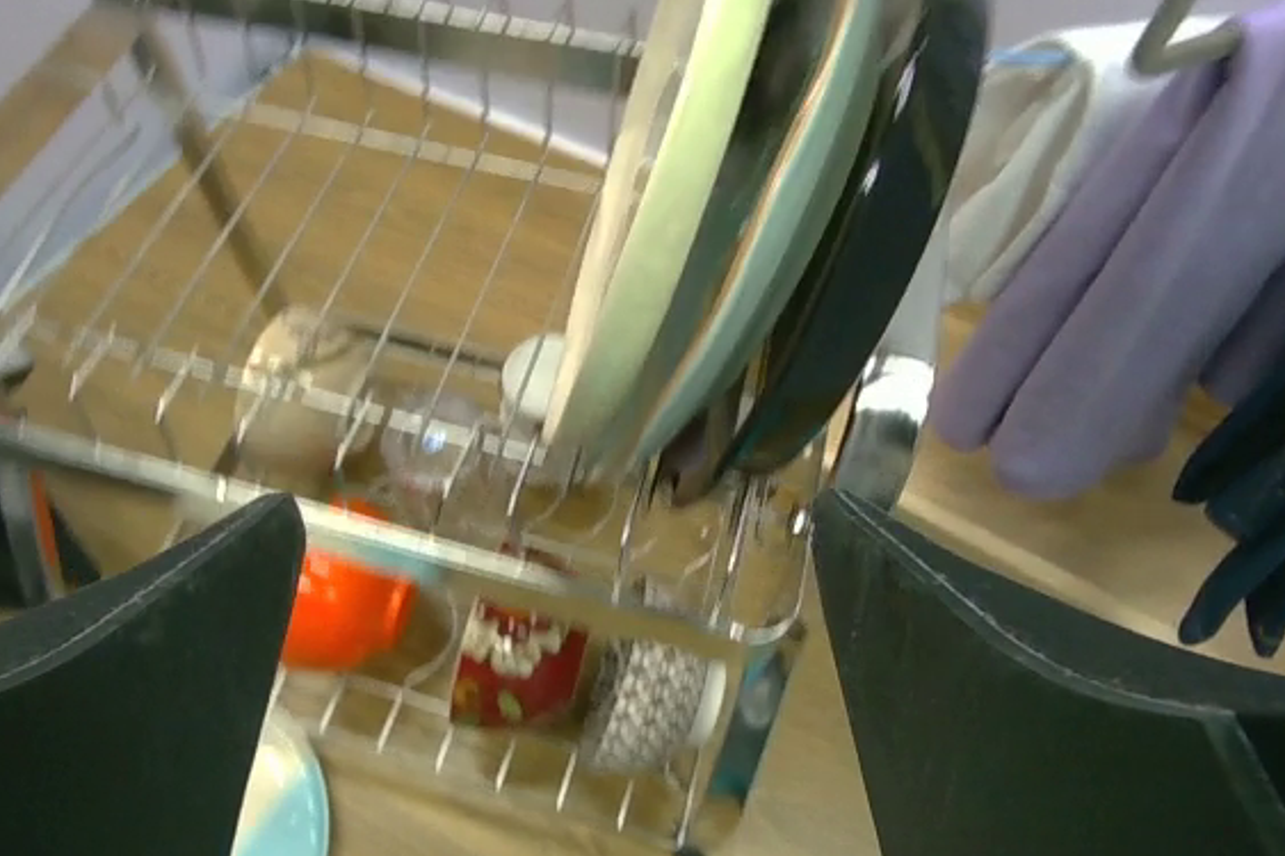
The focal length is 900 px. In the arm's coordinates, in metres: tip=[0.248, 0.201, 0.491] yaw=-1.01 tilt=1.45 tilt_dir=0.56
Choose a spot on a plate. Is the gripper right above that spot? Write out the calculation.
Plate: at (713, 5)
Going straight down, the gripper lands at: (566, 852)
Offset right in the picture ≈ 0.033 m
Offset up in the picture ≈ 0.109 m
Picture right, in the arm's axes = (cos(yaw), sin(yaw)) = (cos(-1.01), sin(-1.01)) = (0.532, -0.847)
Picture up, in the arm's axes = (-sin(yaw), cos(yaw)) = (0.847, 0.532)
Move = offset right × picture right + offset up × picture up = 0.033 × (0.532, -0.847) + 0.109 × (0.847, 0.532) = (0.110, 0.030) m
Target = tip + move = (0.248, 0.201) + (0.110, 0.030) = (0.358, 0.231) m
Length of the move = √(0.110² + 0.030²) = 0.114 m
Lined up (within 0.02 m)? 0.114 ≥ 0.02, so no
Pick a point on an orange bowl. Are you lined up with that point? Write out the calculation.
Orange bowl: at (352, 610)
Going straight down, the gripper lands at: (566, 852)
Offset right in the picture ≈ -0.122 m
Offset up in the picture ≈ 0.113 m
Picture right, in the arm's axes = (cos(yaw), sin(yaw)) = (cos(-1.01), sin(-1.01)) = (0.532, -0.847)
Picture up, in the arm's axes = (-sin(yaw), cos(yaw)) = (0.847, 0.532)
Move = offset right × picture right + offset up × picture up = -0.122 × (0.532, -0.847) + 0.113 × (0.847, 0.532) = (0.031, 0.163) m
Target = tip + move = (0.248, 0.201) + (0.031, 0.163) = (0.279, 0.364) m
Length of the move = √(0.031² + 0.163²) = 0.166 m
Lined up (within 0.02 m)? 0.166 ≥ 0.02, so no
